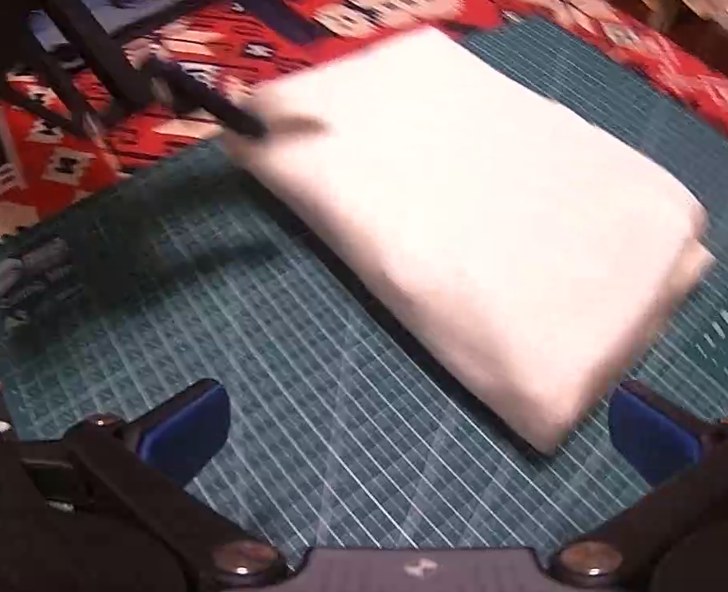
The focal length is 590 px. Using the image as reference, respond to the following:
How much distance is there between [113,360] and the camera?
0.801ft

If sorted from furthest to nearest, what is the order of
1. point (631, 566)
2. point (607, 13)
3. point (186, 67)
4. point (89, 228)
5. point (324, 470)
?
point (607, 13), point (186, 67), point (89, 228), point (324, 470), point (631, 566)

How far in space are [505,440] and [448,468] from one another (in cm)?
2.6

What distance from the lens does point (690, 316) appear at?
0.264 metres

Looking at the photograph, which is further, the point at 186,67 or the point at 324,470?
the point at 186,67

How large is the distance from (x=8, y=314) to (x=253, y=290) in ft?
0.419

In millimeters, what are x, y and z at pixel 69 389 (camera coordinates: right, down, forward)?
(-129, 43, 235)

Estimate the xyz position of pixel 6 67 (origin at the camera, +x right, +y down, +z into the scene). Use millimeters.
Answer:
(-116, -68, 152)

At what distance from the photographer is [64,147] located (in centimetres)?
32.6

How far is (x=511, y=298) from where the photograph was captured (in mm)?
213

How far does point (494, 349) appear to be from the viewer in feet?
0.670

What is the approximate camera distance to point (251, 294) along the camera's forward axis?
268mm

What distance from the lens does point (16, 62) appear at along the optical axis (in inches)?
6.04

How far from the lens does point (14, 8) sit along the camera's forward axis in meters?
0.148

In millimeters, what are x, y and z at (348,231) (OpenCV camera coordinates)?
(-7, -26, 237)

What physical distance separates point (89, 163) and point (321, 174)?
0.534 ft

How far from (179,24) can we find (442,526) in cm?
39.6

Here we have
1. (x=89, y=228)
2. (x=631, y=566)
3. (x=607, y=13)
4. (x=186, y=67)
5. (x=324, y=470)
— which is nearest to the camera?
(x=631, y=566)

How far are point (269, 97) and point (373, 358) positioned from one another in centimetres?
13.2

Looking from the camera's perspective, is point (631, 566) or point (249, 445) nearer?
point (631, 566)

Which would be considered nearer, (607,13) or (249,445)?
(249,445)

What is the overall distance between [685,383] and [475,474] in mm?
110

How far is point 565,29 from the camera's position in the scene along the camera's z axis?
1.388ft
